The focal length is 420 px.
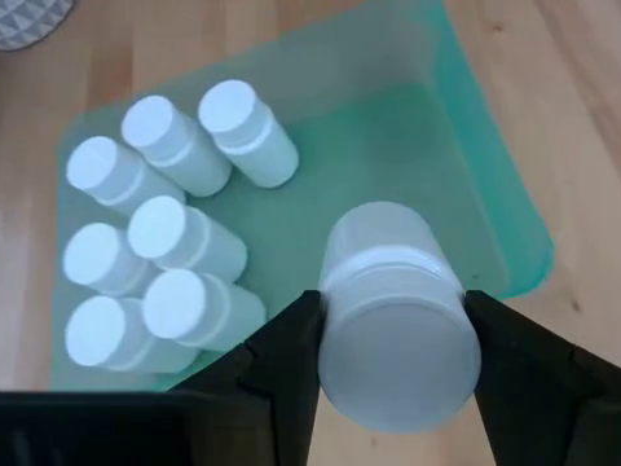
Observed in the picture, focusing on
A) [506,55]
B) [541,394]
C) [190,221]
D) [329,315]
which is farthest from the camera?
[506,55]

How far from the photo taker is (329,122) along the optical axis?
0.308 meters

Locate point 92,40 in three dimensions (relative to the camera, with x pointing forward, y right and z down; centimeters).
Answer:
(42.8, -21.4, -18.9)

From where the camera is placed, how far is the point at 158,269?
0.253 m

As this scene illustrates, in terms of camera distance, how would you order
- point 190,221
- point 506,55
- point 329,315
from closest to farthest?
point 329,315
point 190,221
point 506,55

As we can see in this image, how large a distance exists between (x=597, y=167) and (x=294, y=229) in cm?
19.3

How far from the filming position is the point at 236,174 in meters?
0.317

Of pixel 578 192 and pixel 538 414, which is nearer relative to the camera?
pixel 538 414

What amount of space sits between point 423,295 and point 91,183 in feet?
0.777

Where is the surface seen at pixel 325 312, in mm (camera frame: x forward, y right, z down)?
(94, 4, 18)

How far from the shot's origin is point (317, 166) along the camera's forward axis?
0.298 meters

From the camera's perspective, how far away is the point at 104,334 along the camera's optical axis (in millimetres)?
216

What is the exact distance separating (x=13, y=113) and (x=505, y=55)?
44.4cm

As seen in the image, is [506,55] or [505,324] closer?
[505,324]

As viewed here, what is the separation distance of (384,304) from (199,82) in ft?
0.777

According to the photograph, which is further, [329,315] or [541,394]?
[329,315]

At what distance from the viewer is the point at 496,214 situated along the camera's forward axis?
24.7 centimetres

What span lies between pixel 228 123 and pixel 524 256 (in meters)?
0.186

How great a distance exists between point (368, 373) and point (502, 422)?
0.089 feet

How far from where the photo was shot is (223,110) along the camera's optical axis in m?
0.245

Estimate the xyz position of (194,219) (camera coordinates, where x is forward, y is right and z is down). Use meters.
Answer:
(0.236, -0.063, -0.007)

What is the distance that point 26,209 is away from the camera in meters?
0.371

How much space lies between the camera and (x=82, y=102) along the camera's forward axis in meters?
0.399
